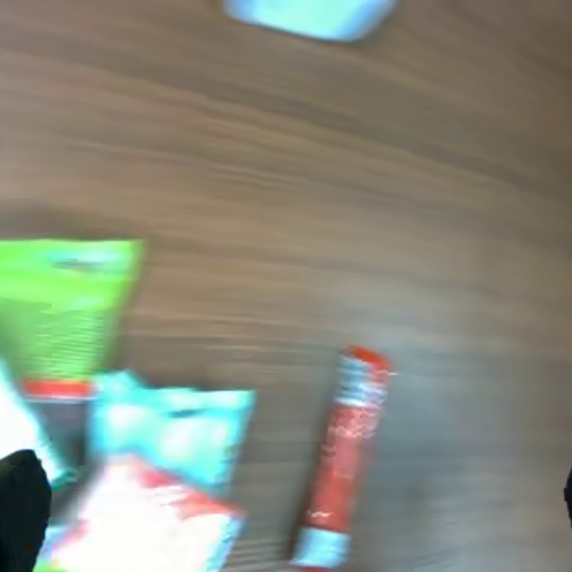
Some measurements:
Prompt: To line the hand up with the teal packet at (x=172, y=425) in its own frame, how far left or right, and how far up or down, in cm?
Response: left 7.5 centimeters / down 11.7 centimeters

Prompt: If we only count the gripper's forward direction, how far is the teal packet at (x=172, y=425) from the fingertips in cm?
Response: 15.1 centimeters

